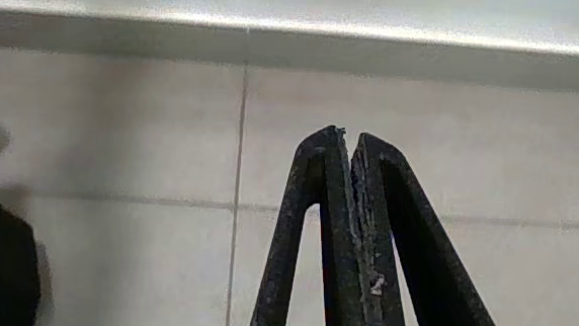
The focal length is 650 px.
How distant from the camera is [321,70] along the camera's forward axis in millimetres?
943

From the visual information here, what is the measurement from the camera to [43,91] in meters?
0.89

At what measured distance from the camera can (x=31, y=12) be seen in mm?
871

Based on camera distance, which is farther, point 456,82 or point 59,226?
point 456,82

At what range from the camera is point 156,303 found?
0.74 meters

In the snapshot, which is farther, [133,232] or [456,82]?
[456,82]

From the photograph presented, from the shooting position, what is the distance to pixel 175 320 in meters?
0.73

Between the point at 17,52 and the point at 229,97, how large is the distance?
0.31 meters

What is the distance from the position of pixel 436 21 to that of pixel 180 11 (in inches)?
13.46

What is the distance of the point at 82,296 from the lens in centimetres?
73.5

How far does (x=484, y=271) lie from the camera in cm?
78.2

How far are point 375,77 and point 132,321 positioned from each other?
477mm

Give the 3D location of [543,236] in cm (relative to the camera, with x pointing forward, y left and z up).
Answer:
(81.4, -31.9, -9.3)

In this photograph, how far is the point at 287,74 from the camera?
0.94 metres

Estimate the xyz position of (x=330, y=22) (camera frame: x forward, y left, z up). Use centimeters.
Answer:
(88.3, -5.6, 18.8)

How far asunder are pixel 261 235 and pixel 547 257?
0.35m

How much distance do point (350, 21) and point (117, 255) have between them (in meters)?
0.43

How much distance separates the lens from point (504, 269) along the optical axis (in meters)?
0.79

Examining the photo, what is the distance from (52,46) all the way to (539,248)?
70.4 cm

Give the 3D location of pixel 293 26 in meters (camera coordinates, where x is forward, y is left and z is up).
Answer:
(0.882, -0.006, 0.182)
